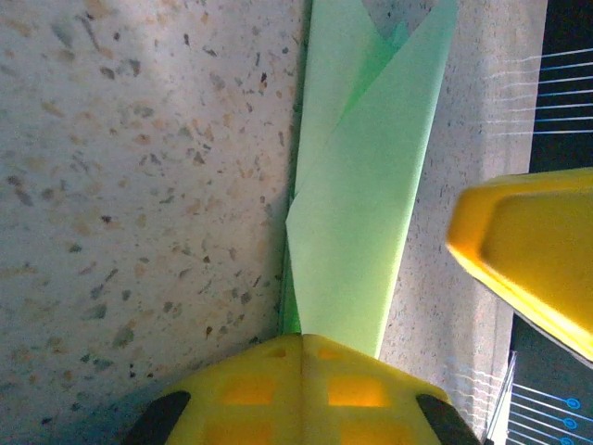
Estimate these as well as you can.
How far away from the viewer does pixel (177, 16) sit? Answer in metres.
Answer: ~0.063 metres
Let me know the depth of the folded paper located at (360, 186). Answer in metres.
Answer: ~0.112 metres
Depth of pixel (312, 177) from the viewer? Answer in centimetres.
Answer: ~9.8 centimetres
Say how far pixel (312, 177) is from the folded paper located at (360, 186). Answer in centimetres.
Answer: ~2.1 centimetres
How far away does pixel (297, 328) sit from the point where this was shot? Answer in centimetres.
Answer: ~9.8 centimetres
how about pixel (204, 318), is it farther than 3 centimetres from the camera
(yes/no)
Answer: Yes
